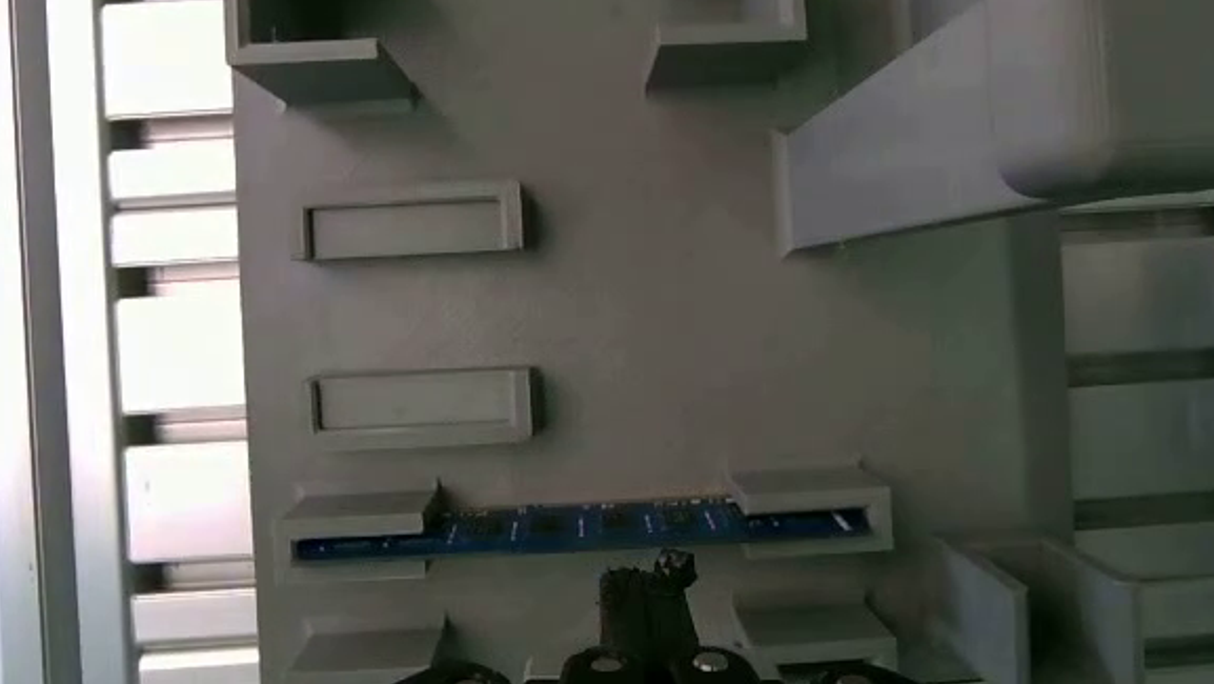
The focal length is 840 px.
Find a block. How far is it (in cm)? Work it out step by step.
Location: (432, 409)
Edge pixels: (312, 414), (531, 406)
Apparent size = sqrt((531 - 312)^2 + (414 - 406)^2) = 219 px
Real size ≈ 5.5 cm
Depth = focal length * real size / apparent size = 840 * 5.5 / 219 = 21.1 cm
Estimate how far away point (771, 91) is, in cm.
22.0
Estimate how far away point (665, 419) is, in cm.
21.9
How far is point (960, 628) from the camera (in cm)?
20.8
